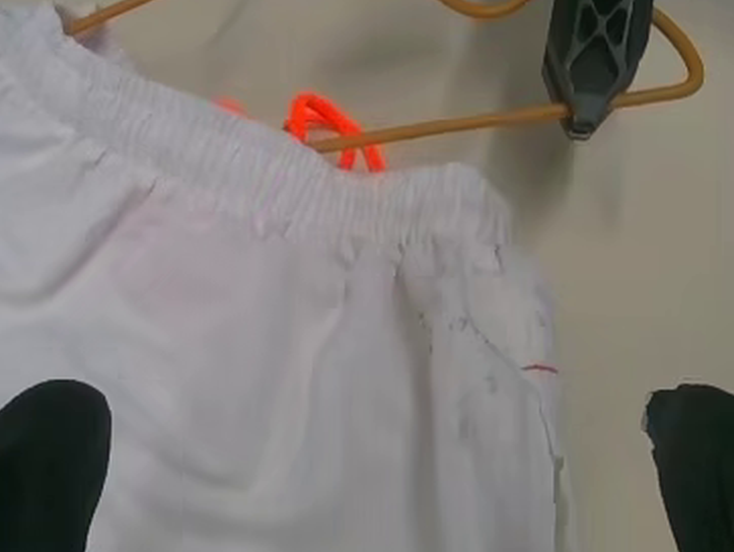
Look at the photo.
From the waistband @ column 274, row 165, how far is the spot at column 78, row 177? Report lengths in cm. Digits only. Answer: 6.7
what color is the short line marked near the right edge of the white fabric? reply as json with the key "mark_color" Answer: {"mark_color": "red"}
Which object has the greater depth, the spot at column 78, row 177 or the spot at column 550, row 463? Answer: spot at column 78, row 177
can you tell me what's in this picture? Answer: a white garment with a stretchy waistband and a bright orange cord is hanging from a tan hanger against a pale wall, with two dark gripper tips at the bottom edges.
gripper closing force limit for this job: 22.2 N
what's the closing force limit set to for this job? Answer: the closing force limit is 22.2 N.
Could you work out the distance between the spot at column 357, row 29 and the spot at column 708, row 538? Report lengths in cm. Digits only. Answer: 31.6
